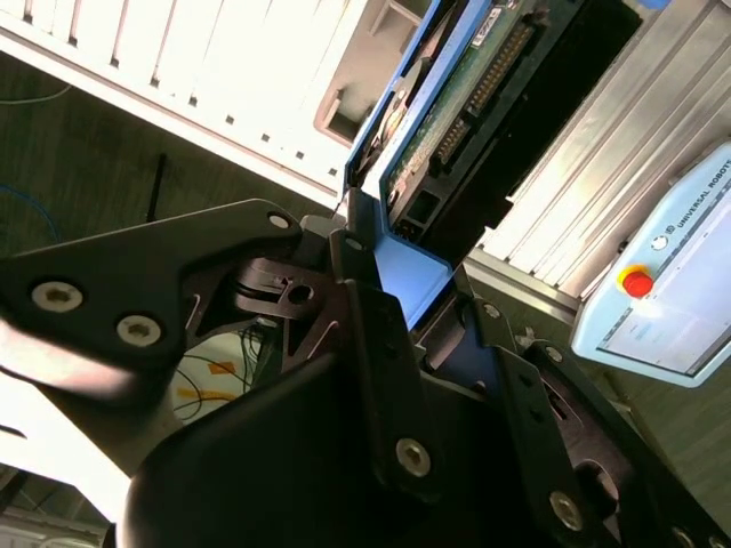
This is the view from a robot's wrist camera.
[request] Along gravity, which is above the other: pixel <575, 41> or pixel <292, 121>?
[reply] pixel <575, 41>
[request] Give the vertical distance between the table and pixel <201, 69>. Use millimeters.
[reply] 0
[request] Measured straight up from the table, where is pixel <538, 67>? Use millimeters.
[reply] 362
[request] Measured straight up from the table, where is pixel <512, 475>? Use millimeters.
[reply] 434
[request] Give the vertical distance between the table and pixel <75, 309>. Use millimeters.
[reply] 429
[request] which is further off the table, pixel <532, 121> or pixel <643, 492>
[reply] pixel <643, 492>
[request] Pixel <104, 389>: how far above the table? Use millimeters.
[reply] 435
